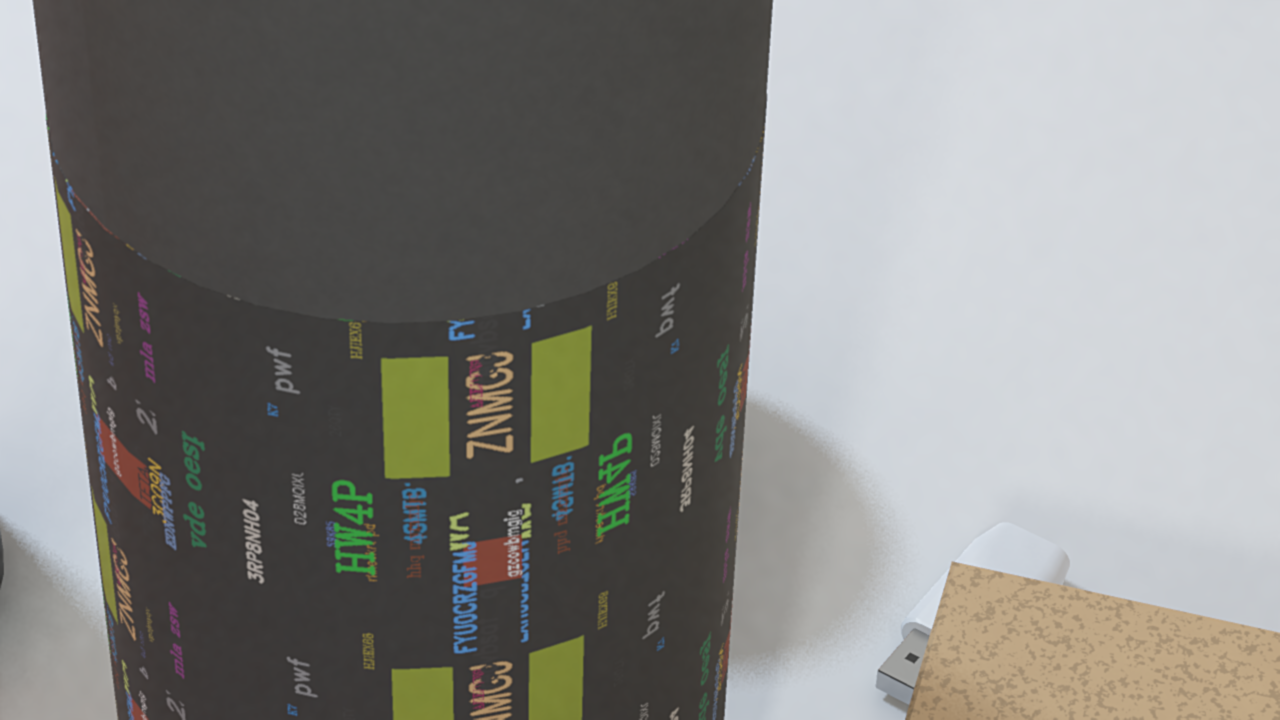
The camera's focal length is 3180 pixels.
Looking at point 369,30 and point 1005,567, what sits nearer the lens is point 369,30.
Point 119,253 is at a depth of 36.9 cm.
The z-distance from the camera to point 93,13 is 34.7 cm.
